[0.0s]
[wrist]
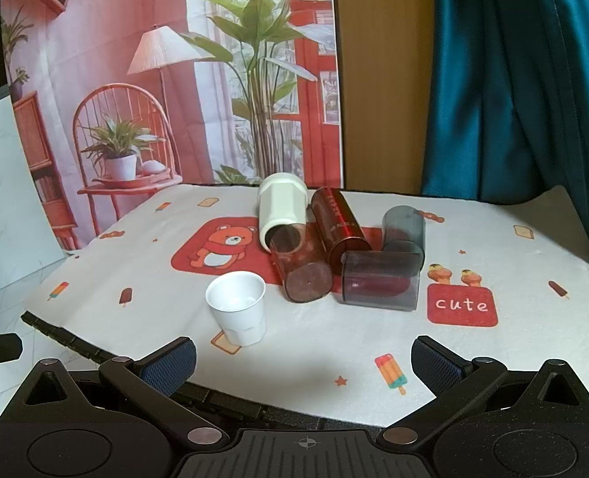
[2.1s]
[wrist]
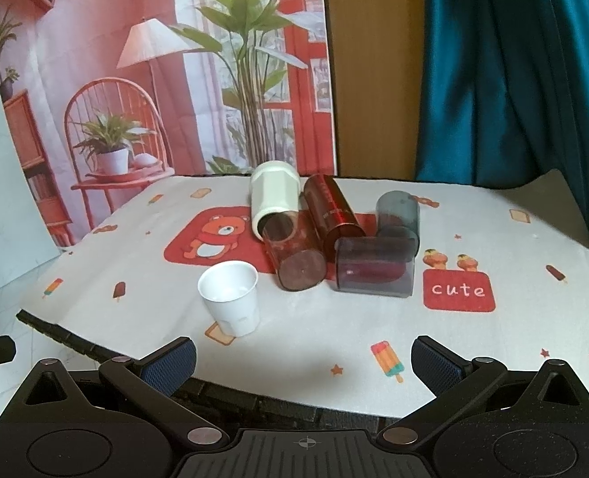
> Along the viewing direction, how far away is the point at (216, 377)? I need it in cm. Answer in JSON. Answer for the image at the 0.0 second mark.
{"answer_cm": 31.5}
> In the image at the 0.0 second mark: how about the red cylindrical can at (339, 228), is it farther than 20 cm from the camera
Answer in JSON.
{"answer": true}
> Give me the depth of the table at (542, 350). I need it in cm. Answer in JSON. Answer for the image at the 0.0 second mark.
{"answer_cm": 28.1}
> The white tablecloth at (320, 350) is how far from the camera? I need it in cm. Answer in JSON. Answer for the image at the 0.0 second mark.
{"answer_cm": 33.5}
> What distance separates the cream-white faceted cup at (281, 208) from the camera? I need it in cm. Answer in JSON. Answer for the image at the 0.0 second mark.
{"answer_cm": 47.6}
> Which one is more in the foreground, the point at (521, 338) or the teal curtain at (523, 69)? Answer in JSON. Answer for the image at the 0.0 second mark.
{"answer": "point at (521, 338)"}
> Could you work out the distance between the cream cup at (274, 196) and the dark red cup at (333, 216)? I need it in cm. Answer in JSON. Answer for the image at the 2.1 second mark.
{"answer_cm": 9.2}
